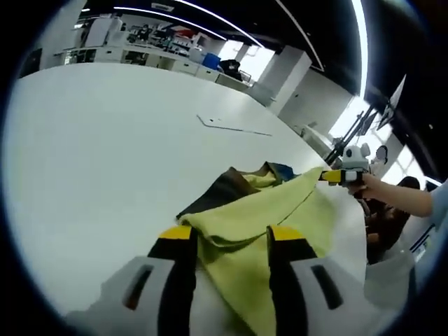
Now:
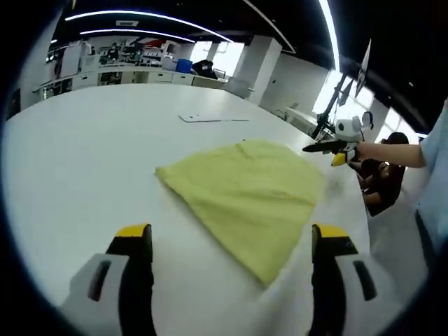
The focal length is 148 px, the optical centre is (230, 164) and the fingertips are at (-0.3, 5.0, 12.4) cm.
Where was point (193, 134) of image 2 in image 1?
[210, 143]
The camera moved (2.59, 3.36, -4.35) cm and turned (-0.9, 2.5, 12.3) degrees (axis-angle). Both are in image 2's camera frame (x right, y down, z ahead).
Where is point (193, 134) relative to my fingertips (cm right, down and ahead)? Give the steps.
Match in image 1: (210, 143)
Lens distortion: too large to triangulate
Depth by eye: about 32.8 cm
Right of the camera: about -8.5 cm
Down from the camera: about -7.0 cm
From the fingertips = (right, down, depth) - fingertips = (-8.5, -7.0, 32.8) - (-0.3, 5.0, 12.4) = (-8.2, -12.0, 20.4) cm
Between the fingers? no
